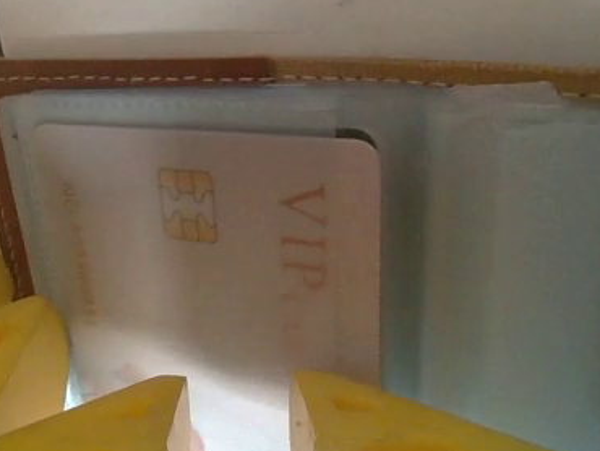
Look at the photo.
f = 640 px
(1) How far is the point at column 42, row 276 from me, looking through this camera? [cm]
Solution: about 11.0 cm
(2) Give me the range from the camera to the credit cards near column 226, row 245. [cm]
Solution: about 9.3 cm
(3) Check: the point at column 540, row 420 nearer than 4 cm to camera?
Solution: no
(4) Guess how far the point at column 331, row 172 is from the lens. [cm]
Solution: about 8.3 cm
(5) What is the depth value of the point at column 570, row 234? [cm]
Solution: about 7.9 cm
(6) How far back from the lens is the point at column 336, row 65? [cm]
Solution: about 8.8 cm
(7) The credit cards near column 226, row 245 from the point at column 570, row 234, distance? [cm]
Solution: about 4.4 cm
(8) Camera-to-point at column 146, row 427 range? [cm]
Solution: about 7.4 cm
